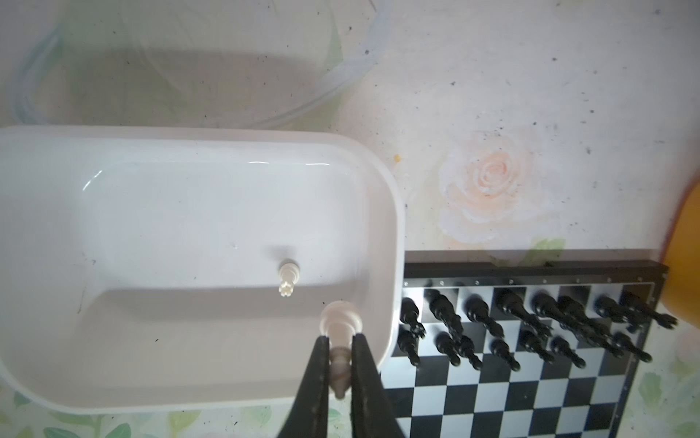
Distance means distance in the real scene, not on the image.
> Tell me how far it is between the point at x=405, y=356 and the point at x=582, y=109.
25.2 centimetres.
> Would the point at x=424, y=199 be more than 10 centimetres from the camera in this shot? Write 1 for yes and 0 for no.
1
> Please tell me the depth of the point at x=446, y=80 as seen from the camera.
19.6 centimetres.
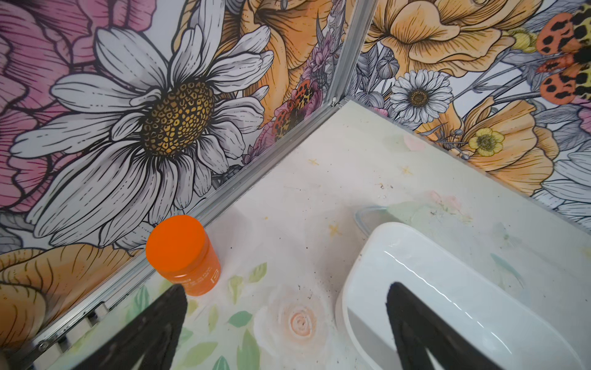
> Tell me how far it is between the point at x=281, y=123 and the point at x=292, y=129.
6.1 centimetres.
> Would the point at x=73, y=265 be more than 15 centimetres from the camera in this shot? Write 1 for yes and 0 for no.
1
> Please tell me the depth of the point at x=247, y=151 as seen from the camera.
41.7 centimetres.
